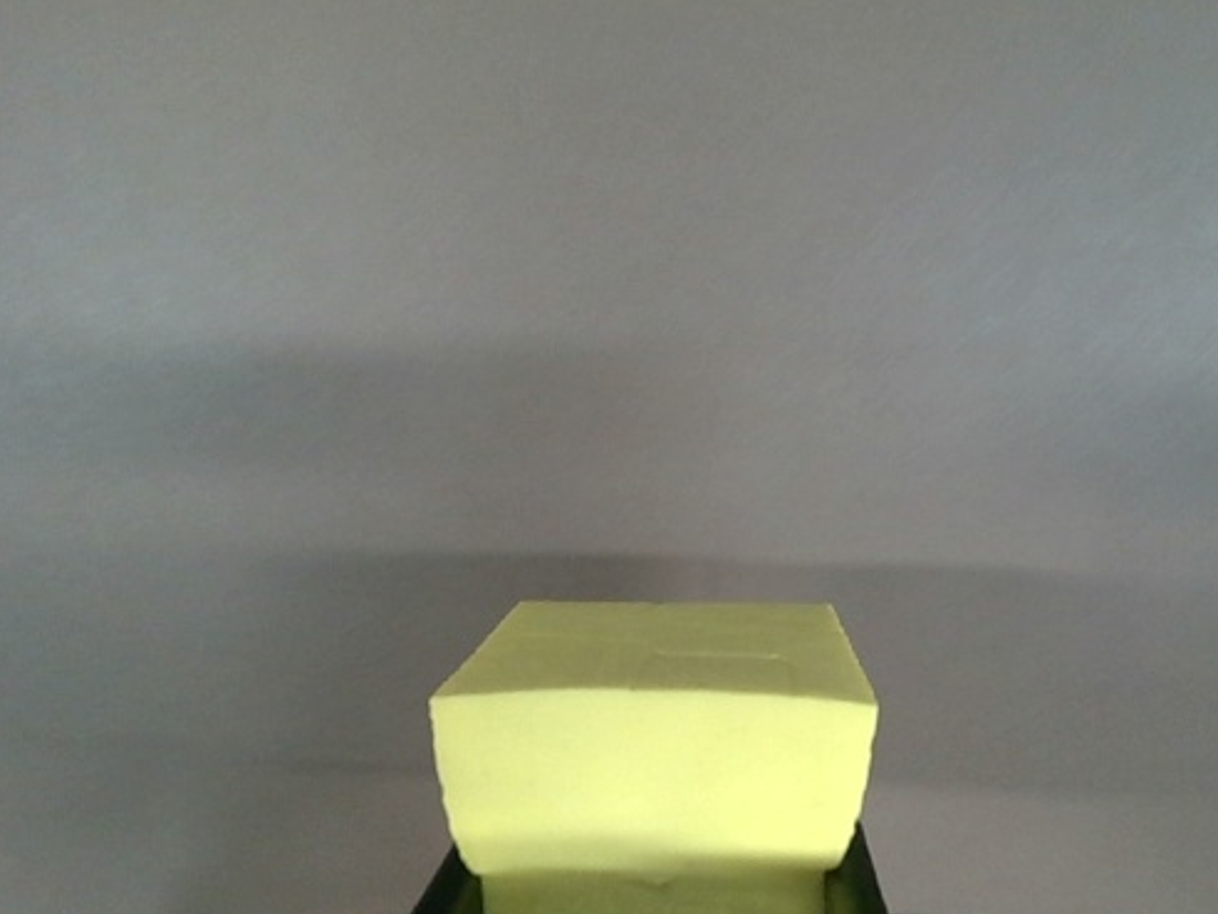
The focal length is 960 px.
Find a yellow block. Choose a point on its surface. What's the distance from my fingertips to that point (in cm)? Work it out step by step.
Where the fingertips would meet: pixel (661, 865), depth ≈ 16.4 cm
Yellow block: pixel (654, 761), depth ≈ 13.4 cm
Forward = object depth - fingertip depth = 13.4 - 16.4 = -3.0 cm
Right of the fingertips ≈ 0.1 cm
Down from the fingertips ≈ -2.6 cm
Straight-line distance = √(forward² + right² + down²) = √((-3.0)² + 0.1² + (-2.6)²) = 4.0 cm
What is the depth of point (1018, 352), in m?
0.25
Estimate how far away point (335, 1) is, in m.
0.24
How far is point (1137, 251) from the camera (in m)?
0.25
